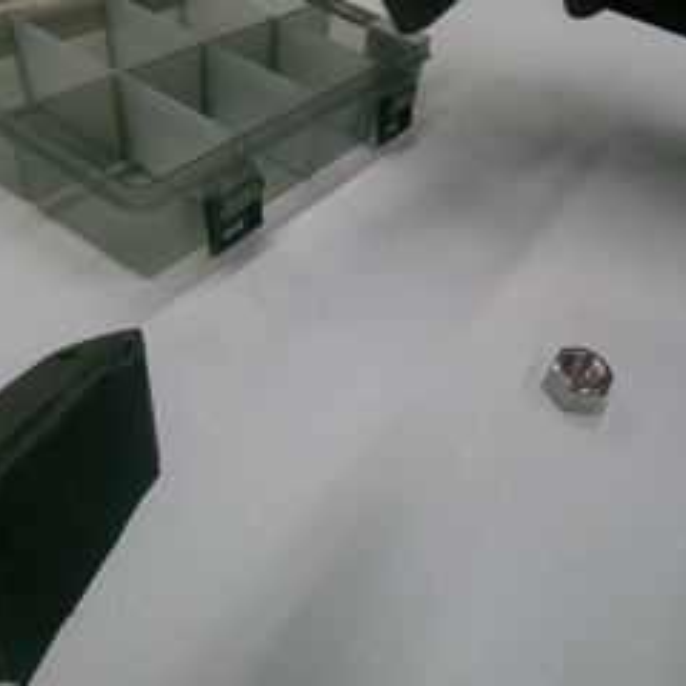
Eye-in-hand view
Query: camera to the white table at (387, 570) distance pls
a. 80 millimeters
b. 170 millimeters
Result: b.
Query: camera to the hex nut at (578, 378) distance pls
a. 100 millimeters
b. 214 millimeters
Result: b.
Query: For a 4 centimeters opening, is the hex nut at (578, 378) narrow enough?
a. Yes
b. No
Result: a.
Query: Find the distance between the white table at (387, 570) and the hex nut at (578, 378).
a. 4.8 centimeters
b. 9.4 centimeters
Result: b.
